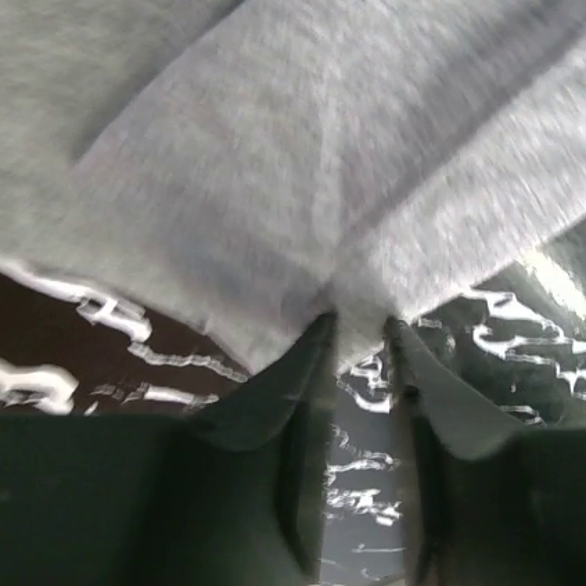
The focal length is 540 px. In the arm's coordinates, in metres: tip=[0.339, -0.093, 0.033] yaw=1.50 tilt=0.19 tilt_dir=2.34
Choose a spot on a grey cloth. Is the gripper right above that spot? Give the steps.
Grey cloth: pixel (360, 128)
Spot straight below the gripper: (357, 308)
Error right in the image ≈ 0.002 m
Error up in the image ≈ 0.053 m
Image right, in the arm's axes = (cos(yaw), sin(yaw)) = (cos(1.50), sin(1.50)) = (0.071, 0.997)
Image up, in the arm's axes = (-sin(yaw), cos(yaw)) = (-0.997, 0.071)
Move = error right × image right + error up × image up = 0.002 × (0.071, 0.997) + 0.053 × (-0.997, 0.071) = (-0.053, 0.006) m
New position = tip + move = (0.339, -0.093) + (-0.053, 0.006) = (0.286, -0.087) m
Distance to move = √((-0.053)² + 0.006²) = 0.053 m
Lined up (within 0.02 m)? 0.053 ≥ 0.02, so no
